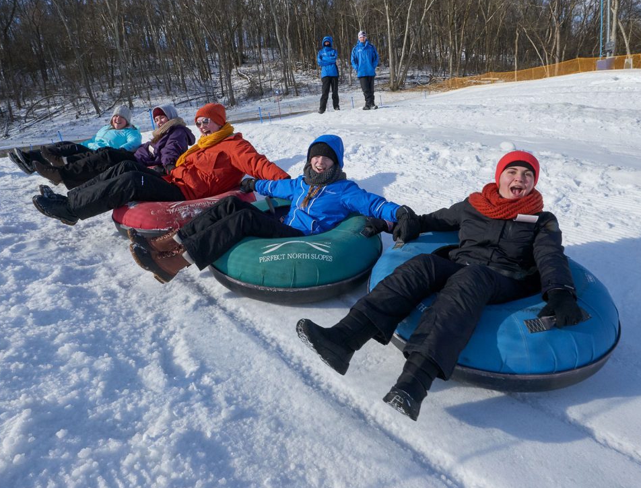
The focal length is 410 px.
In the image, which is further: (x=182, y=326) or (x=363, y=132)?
(x=363, y=132)

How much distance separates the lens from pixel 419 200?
417cm

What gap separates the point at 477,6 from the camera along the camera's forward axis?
26.0 meters

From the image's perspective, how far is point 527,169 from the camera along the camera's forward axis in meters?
2.34

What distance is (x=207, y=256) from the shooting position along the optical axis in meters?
2.59

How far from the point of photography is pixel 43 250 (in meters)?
3.45

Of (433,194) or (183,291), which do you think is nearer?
(183,291)

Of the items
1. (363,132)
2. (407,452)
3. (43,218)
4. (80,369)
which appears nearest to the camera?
(407,452)

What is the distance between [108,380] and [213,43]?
75.6 feet

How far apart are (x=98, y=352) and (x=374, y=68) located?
9239 millimetres

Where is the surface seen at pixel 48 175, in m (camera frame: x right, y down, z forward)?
(-2.81, -0.71, 4.19)

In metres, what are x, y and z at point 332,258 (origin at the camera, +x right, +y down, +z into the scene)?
(0.07, 0.09, 2.58)

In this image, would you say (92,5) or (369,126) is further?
(92,5)

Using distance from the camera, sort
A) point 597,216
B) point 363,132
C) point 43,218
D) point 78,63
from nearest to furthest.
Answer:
point 597,216, point 43,218, point 363,132, point 78,63

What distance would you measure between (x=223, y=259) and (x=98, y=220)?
2.30 m

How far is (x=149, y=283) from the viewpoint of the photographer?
298 centimetres

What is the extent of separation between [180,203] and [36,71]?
28840 mm

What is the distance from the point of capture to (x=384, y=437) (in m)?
1.75

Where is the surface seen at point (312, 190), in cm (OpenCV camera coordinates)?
(-6, -42, 324)

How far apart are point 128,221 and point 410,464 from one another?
2754 mm

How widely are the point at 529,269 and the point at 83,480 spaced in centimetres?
232

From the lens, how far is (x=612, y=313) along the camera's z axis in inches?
80.7

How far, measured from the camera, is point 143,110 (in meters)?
20.3
